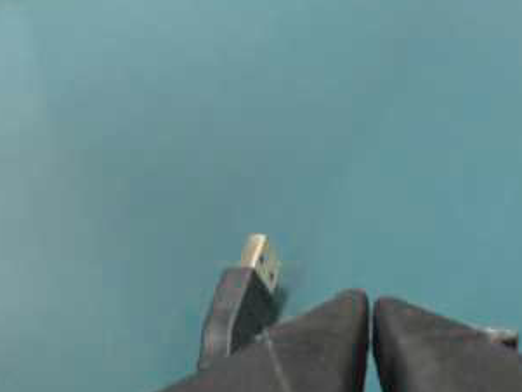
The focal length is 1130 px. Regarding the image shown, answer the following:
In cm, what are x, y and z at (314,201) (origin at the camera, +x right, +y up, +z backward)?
(1.4, -0.2, -30.1)

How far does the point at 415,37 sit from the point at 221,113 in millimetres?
75

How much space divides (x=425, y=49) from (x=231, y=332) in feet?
0.466

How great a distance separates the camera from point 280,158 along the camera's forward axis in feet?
1.017

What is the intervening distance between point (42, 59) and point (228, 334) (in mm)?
117

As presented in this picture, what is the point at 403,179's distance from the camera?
31.2cm

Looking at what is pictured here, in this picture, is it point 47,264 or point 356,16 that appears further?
point 356,16

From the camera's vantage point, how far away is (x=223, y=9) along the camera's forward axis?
0.351m

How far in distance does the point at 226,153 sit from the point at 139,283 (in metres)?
0.052

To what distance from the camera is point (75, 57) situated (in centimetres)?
32.6

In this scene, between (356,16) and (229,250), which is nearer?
(229,250)

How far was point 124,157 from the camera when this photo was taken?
0.992 feet

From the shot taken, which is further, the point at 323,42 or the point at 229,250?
the point at 323,42

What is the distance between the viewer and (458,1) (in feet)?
1.222

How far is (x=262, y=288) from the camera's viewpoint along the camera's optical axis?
0.873 feet

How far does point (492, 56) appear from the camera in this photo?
0.355 meters

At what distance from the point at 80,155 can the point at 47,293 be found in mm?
47

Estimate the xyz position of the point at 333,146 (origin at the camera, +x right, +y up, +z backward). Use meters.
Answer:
(0.020, 0.014, -0.316)

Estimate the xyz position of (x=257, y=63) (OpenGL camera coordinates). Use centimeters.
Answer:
(-0.1, 3.9, -33.6)

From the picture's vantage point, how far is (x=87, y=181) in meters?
0.295

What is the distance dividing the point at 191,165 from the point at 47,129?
0.039 metres
